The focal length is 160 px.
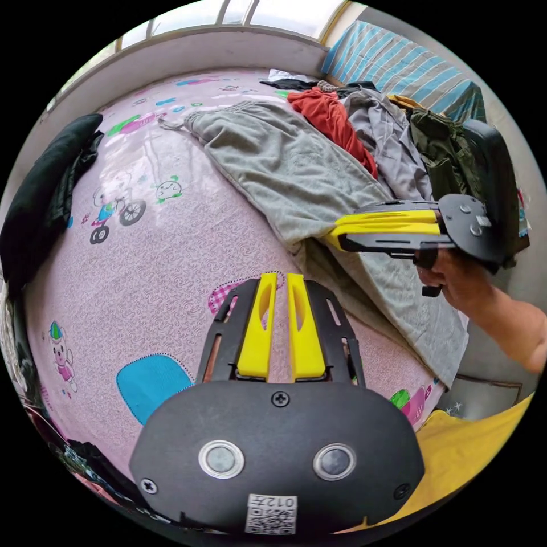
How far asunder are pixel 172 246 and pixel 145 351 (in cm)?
15.5

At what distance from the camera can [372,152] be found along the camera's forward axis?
0.34 m

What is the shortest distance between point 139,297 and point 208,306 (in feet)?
0.35

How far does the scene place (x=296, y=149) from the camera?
0.29 meters

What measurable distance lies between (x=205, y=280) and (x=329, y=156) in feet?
1.29

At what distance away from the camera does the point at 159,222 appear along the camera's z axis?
206 millimetres

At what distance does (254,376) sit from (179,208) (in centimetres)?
26.6

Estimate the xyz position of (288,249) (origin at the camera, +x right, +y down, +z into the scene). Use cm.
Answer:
(1.8, -4.2, 22.1)

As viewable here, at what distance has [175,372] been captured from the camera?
168 mm

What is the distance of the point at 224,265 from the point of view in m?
0.21

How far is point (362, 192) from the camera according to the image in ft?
1.01

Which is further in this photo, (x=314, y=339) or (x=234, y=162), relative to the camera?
(x=234, y=162)

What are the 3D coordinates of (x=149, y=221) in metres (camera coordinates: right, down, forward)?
(-0.207, -0.095, 0.203)

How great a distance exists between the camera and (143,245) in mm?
195

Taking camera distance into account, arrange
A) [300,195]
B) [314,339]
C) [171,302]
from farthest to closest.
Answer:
[300,195] > [171,302] > [314,339]

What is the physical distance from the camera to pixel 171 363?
0.557ft

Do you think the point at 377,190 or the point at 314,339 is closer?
the point at 314,339

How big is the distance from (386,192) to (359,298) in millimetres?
316

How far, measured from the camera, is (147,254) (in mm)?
194

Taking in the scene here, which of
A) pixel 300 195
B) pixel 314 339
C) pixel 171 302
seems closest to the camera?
pixel 314 339

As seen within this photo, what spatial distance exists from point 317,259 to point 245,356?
19.8 centimetres

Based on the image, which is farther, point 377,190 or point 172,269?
point 377,190

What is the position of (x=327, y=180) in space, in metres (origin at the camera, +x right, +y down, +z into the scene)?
(0.109, -0.207, 0.292)
